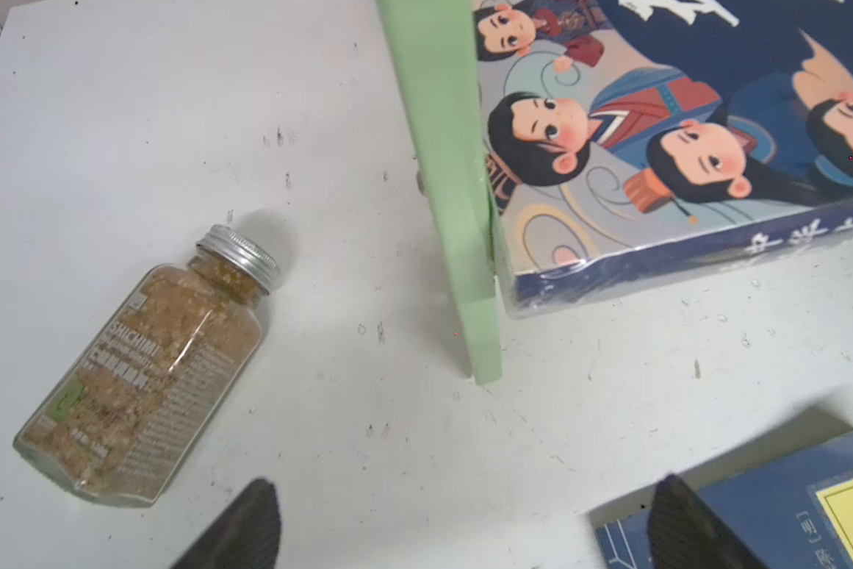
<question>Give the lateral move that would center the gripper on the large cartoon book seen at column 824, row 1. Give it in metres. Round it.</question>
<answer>0.10 metres to the right</answer>
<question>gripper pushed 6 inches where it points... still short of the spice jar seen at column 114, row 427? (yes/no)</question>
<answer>no</answer>
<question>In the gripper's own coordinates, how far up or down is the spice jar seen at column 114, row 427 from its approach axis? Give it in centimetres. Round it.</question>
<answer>7 centimetres down</answer>
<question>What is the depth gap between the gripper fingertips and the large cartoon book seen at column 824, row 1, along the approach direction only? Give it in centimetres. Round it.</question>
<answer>9 centimetres</answer>
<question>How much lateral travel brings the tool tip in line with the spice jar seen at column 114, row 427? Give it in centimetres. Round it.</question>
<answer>14 centimetres to the left</answer>
